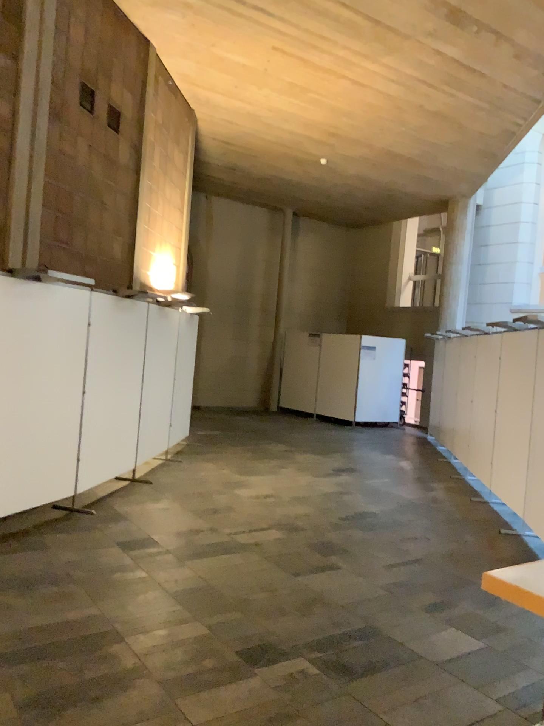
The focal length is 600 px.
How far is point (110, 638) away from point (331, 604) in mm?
1339

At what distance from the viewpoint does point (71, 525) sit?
4.66 meters

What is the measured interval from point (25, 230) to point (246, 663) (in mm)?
3667

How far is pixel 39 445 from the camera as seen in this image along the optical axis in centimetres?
479

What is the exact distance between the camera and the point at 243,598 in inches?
144

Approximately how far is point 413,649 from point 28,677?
1.93 meters

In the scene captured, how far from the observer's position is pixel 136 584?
3719 mm

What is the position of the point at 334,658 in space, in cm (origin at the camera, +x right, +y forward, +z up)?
(32, 308, -155)

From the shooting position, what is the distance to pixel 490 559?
466cm

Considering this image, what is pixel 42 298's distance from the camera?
4.80m

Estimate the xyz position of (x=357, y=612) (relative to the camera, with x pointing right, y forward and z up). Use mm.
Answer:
(514, 3598, -1537)

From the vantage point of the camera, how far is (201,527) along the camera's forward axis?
485 cm

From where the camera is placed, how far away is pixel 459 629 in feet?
11.4

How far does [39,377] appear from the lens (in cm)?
477

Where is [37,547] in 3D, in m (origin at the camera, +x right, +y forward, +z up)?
(-1.62, 4.17, -1.33)
